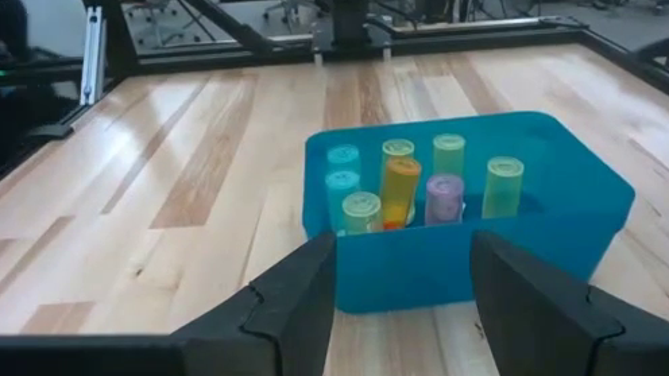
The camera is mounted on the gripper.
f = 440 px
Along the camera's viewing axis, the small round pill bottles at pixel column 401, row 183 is 29 centimetres out.
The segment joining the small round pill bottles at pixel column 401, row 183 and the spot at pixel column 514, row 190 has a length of 7 centimetres.
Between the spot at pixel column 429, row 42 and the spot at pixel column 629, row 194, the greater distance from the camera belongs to the spot at pixel column 429, row 42.
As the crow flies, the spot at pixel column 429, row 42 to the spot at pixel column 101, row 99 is 49 centimetres.
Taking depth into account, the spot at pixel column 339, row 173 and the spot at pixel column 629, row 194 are 17 centimetres apart.
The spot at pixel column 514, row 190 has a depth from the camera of 27 centimetres.
